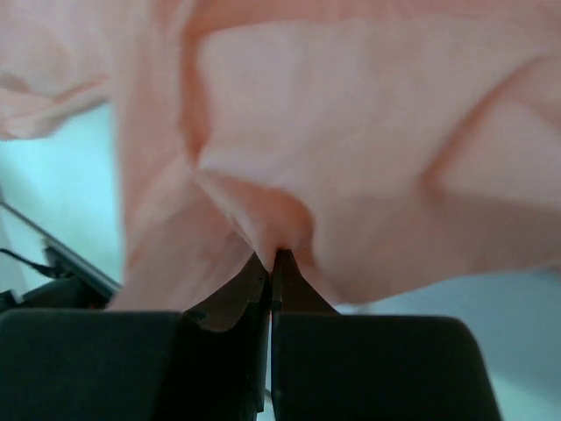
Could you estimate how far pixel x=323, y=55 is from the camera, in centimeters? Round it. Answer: 14 cm
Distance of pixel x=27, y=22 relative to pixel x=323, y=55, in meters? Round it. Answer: 0.30 m
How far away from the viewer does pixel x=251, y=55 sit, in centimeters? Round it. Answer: 16 cm
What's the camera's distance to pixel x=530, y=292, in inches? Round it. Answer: 5 in
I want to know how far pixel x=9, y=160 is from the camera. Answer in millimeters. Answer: 461 mm
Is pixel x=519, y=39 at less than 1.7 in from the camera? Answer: no
